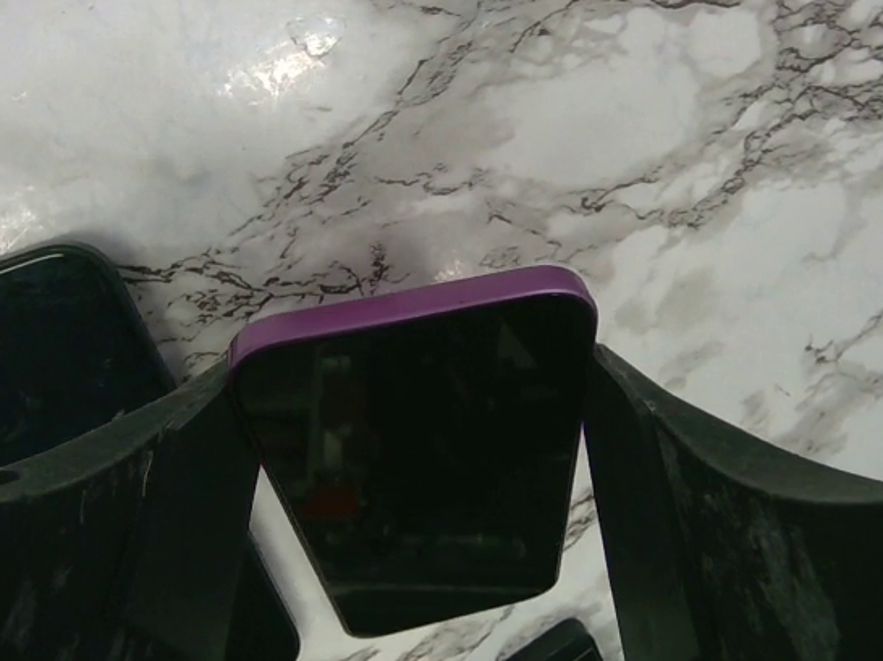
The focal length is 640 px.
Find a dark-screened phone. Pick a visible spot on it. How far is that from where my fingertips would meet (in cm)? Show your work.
Where the fingertips would meet: pixel (426, 360), depth ≈ 14.9 cm
Dark-screened phone: pixel (416, 451), depth ≈ 13.4 cm
Forward = object depth - fingertip depth = 13.4 - 14.9 = -1.5 cm
Right of the fingertips ≈ -0.2 cm
Down from the fingertips ≈ 1.7 cm
Total distance = sqrt(forward^2 + right^2 + down^2) = sqrt((-1.5)^2 + (-0.2)^2 + 1.7^2) = 2.3 cm
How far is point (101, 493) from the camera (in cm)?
7.5
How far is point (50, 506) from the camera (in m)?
0.07
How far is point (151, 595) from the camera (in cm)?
8.7
